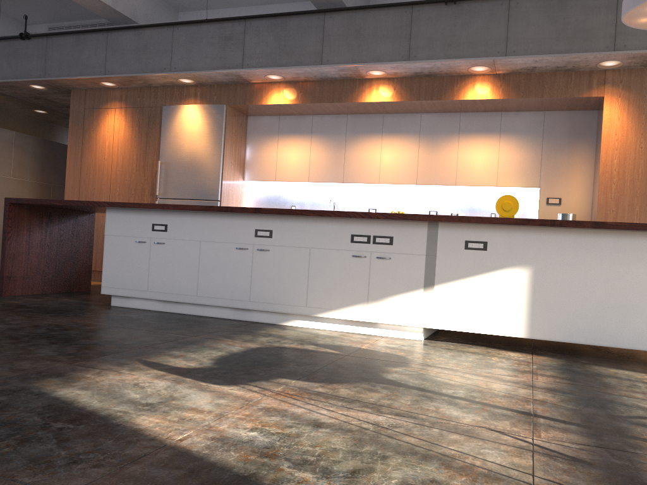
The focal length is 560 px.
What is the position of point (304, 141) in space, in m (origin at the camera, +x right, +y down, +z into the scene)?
(-0.58, -1.52, 7.47)

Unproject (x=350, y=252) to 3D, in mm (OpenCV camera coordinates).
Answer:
(29, -14, 4453)

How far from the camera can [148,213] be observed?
5063mm

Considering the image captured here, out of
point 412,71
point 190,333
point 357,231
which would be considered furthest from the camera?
point 412,71

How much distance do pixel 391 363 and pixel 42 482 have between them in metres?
2.16

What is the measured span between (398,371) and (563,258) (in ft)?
5.33

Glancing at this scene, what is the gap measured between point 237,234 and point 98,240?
157 inches

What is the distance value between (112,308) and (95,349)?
1.99 meters

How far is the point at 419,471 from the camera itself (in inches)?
66.2

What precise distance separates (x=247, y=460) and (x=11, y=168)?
849 centimetres

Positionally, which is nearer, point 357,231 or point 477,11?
point 357,231

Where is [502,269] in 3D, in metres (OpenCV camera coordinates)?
(1.13, 0.11, 4.09)

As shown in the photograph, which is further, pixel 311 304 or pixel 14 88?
pixel 14 88

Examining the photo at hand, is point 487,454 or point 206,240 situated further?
point 206,240

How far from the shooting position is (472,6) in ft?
19.0

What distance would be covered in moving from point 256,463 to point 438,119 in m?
5.90

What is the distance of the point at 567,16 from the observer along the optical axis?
5.49 metres

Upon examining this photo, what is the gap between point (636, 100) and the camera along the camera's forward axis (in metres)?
5.73

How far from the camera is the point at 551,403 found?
8.59ft

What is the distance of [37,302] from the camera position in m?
5.11

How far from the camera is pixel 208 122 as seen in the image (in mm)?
7244

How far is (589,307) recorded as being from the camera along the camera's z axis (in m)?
3.90

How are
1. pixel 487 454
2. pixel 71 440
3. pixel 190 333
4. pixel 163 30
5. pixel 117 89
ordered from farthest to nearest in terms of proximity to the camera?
1. pixel 117 89
2. pixel 163 30
3. pixel 190 333
4. pixel 487 454
5. pixel 71 440
